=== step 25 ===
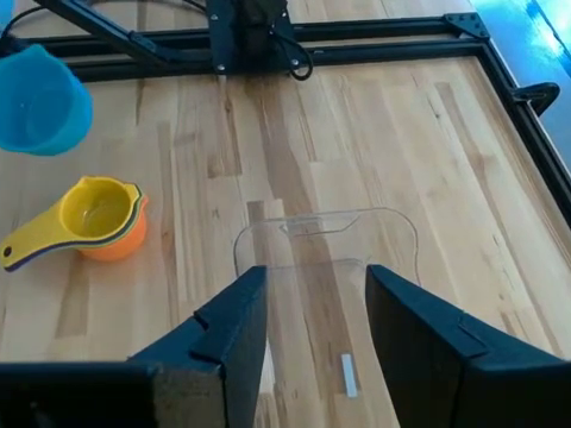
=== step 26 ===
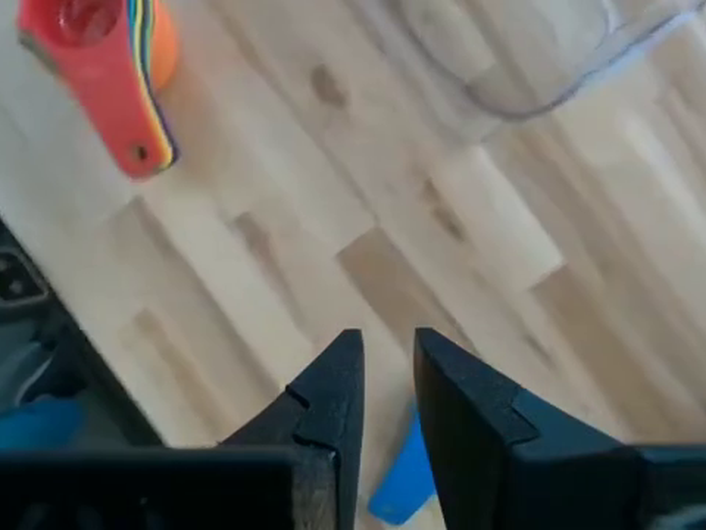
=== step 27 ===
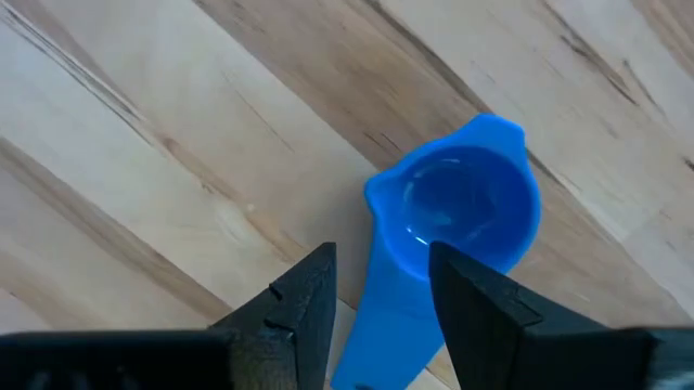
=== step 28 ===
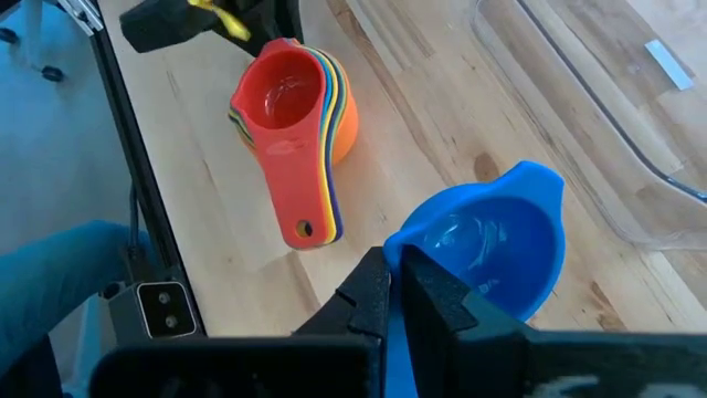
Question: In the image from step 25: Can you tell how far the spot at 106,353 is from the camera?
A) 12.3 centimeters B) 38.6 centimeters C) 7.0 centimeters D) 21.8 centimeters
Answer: B

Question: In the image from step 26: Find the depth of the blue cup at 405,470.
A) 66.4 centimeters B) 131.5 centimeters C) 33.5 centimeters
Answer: C

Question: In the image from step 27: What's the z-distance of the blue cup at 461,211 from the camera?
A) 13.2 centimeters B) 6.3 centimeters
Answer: A

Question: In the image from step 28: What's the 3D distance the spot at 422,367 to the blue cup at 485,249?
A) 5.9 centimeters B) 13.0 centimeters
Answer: A

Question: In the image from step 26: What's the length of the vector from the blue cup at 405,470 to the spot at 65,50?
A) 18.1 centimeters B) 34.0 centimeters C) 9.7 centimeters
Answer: B

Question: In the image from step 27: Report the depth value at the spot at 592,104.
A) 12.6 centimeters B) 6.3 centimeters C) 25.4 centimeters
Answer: A

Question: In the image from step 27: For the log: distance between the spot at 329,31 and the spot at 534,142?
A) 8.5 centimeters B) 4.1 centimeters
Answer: A

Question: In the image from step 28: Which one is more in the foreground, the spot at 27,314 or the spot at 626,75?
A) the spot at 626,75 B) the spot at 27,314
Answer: A

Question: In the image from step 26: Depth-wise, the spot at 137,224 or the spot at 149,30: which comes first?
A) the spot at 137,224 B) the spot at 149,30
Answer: B

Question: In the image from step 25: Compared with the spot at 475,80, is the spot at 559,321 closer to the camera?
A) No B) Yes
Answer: B

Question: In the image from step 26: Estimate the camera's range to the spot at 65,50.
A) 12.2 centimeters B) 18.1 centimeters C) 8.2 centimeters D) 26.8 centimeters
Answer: D

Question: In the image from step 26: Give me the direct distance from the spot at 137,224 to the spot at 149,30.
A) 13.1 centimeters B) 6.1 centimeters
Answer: A

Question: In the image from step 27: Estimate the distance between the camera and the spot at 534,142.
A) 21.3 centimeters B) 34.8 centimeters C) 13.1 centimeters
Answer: C

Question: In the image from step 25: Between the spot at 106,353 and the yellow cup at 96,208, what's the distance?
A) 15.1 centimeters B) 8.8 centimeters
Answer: A

